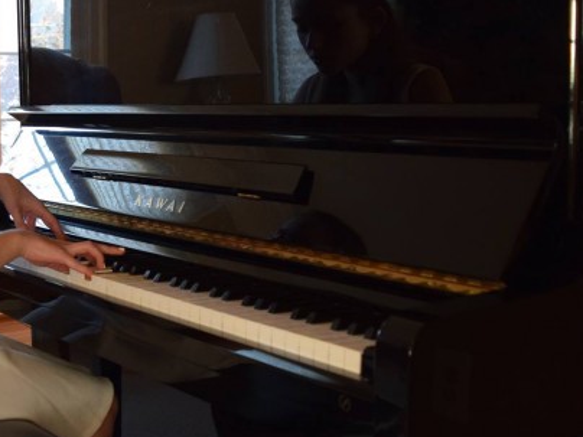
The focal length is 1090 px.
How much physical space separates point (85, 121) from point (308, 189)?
0.85 meters

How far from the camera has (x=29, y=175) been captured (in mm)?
2399

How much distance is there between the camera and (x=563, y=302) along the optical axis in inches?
51.7

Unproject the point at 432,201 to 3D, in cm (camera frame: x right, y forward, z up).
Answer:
(19, 152, 2)

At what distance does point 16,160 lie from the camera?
2.49 meters

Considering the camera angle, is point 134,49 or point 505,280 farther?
point 134,49

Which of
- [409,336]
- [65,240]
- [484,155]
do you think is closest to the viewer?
[409,336]

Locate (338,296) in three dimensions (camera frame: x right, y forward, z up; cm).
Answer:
(6, 149, -11)

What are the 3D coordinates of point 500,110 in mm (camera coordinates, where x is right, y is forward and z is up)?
(271, 1478, 142)

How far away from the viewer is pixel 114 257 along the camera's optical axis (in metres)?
1.87

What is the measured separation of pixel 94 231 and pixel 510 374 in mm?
1005

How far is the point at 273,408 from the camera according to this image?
1.50 meters

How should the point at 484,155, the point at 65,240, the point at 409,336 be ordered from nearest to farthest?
the point at 409,336, the point at 484,155, the point at 65,240

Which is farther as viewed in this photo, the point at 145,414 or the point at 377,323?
the point at 145,414

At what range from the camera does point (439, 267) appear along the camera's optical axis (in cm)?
146

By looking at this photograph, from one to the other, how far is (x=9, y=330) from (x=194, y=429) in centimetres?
311

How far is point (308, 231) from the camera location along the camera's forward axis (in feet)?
5.43

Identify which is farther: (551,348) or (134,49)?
(134,49)

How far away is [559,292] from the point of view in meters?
1.31

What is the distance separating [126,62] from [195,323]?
87cm

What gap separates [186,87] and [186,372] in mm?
683

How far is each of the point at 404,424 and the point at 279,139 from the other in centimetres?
71

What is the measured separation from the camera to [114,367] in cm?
230
